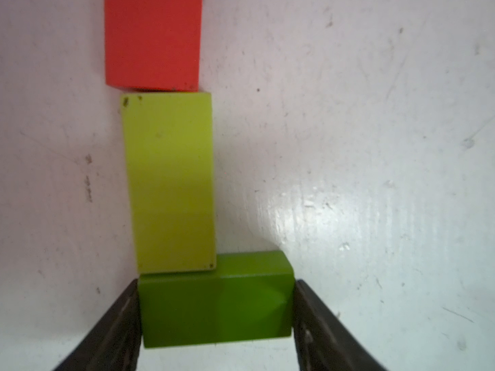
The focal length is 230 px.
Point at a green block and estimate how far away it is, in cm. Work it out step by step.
Location: (229, 303)
Endpoints: (140, 305), (292, 292)
Size in pixels = sqrt((292 - 140)^2 + (305 - 292)^2) = 153 px
Physical size ≈ 5.8 cm
Depth = focal length * physical size / size in pixels = 230 * 5.8 / 153 = 8.7 cm
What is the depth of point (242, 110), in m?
0.088
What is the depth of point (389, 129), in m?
0.093
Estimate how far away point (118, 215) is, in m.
0.093
